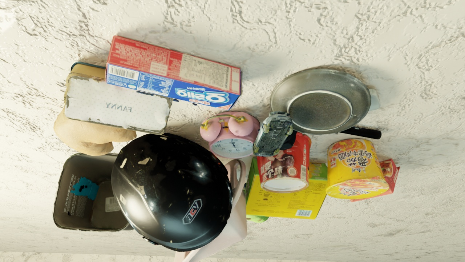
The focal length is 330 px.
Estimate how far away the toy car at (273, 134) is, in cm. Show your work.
Edges: (287, 113), (257, 156)
Actual size ≈ 10.1 cm
Size in pixels = √((287 - 257)² + (156 - 113)²) = 52 px
Depth = focal length · actual size / size in pixels = 330 · 10.1 / 52 = 64.1 cm
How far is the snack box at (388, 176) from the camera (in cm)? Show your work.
Edges: (391, 158), (358, 200)
Actual size ≈ 13.9 cm
Size in pixels = √((391 - 358)² + (200 - 158)²) = 53 px
Depth = focal length · actual size / size in pixels = 330 · 13.9 / 53 = 86.5 cm
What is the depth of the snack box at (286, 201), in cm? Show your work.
Edges: (245, 187), (326, 187)
Actual size ≈ 21.9 cm
Size in pixels = 326 - 245 = 81 px
Depth = focal length · actual size / size in pixels = 330 · 21.9 / 81 = 89.2 cm
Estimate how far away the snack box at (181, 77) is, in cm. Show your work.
Edges: (107, 59), (241, 92)
Actual size ≈ 21.9 cm
Size in pixels = √((241 - 107)² + (92 - 59)²) = 138 px
Depth = focal length · actual size / size in pixels = 330 · 21.9 / 138 = 52.4 cm
